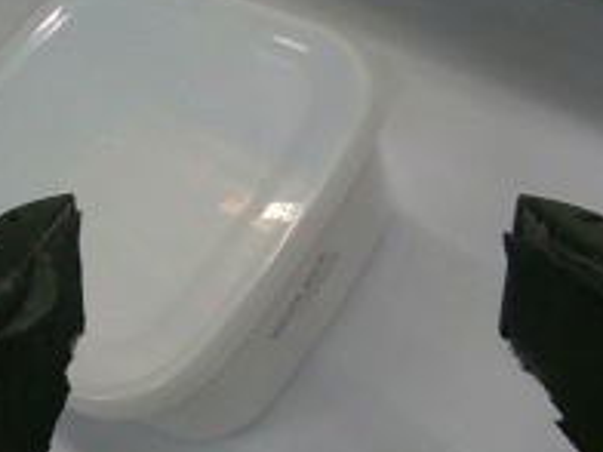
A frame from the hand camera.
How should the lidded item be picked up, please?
Gently, by its sides, keeping it level

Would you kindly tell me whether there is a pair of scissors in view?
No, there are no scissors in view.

The container seen at [139, 170] — depth (meters)? Just the number.
0.170

The surface at [463, 293] — depth (meters)? Just the number.
0.204

I need to know: is the surface at [589, 7] over 0.11 meters from the camera? True or false?
true

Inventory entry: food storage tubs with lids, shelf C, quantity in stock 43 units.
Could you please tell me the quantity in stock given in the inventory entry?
43 units

Could you tell me how far apart the container seen at [139, 170] and the surface at [444, 232] really are (meters)? Just the number.
0.098

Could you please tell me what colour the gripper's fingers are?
Black

